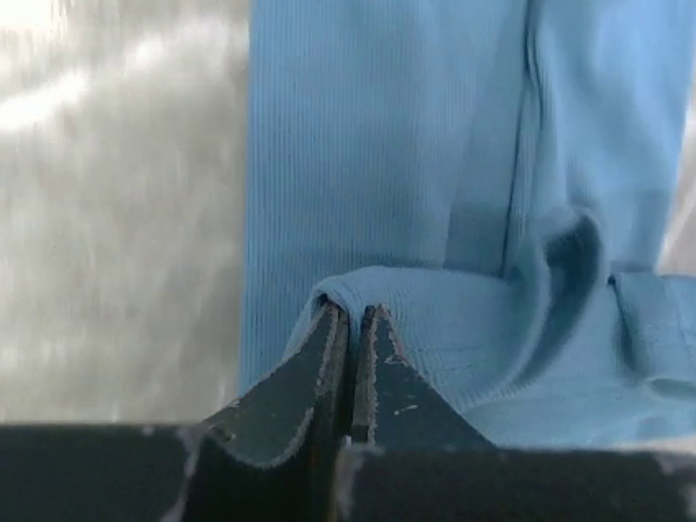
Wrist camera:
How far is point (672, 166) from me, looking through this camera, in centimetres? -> 26.3 cm
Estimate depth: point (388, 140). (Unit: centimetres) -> 21.9 cm
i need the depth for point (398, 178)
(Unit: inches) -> 8.8 in
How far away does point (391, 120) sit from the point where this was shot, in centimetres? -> 21.8 cm
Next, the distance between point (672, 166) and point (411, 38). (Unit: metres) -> 0.131 m
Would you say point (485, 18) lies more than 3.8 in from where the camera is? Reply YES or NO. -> YES
